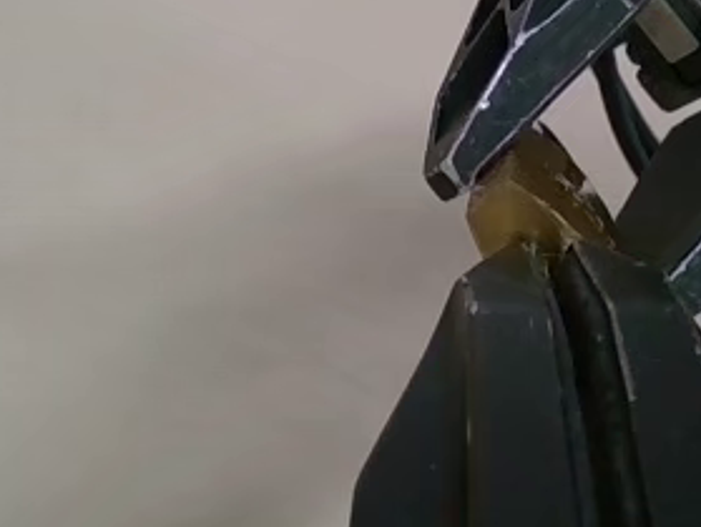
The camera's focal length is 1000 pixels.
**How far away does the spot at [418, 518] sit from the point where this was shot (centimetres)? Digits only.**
6.3

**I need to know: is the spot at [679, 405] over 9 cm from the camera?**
No

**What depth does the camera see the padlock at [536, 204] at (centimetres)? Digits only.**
10.1

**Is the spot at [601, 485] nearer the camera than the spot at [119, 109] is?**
Yes

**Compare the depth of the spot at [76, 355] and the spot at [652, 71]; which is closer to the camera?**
spot at [652, 71]

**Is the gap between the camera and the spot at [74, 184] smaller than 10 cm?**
No

